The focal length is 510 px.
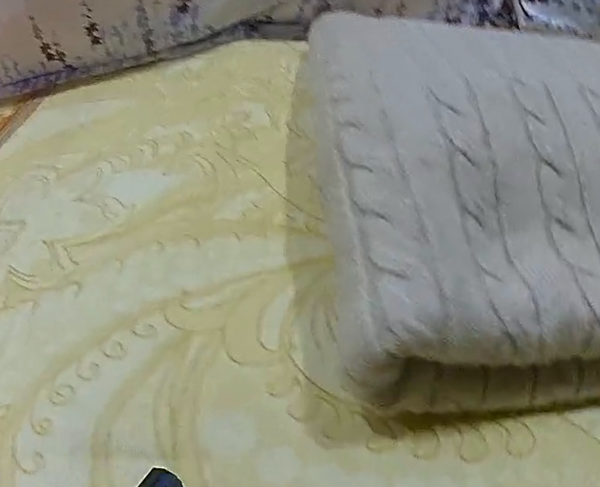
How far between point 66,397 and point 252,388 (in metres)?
0.058

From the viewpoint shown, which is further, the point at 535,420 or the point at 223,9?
the point at 223,9

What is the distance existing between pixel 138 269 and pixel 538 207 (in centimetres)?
13.0

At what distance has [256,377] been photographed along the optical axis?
13.6 cm

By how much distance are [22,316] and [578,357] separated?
175 mm

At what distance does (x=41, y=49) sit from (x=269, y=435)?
13.05 inches

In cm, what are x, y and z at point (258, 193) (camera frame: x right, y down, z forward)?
(-1.7, -2.0, 19.9)

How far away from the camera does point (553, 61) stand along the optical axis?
6.70 inches

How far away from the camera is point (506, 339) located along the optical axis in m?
0.102

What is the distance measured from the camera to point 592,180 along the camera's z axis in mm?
129

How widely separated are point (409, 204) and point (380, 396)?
0.046m

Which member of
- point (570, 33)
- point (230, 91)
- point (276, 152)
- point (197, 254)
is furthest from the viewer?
point (570, 33)

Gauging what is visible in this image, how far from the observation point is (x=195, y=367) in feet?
0.459

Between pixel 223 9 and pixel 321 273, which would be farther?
pixel 223 9

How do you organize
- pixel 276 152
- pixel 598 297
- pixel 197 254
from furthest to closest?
1. pixel 276 152
2. pixel 197 254
3. pixel 598 297

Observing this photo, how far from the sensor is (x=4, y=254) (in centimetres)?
19.3

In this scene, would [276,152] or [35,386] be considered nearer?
[35,386]

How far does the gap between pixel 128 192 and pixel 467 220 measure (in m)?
0.146

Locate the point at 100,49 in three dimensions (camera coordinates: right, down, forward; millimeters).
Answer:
(-148, -142, 329)

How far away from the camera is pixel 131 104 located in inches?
11.37

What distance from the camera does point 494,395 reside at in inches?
4.57

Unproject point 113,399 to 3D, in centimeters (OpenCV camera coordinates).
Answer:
(-5.5, 4.2, 13.4)

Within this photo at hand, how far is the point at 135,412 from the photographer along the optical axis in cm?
13.0
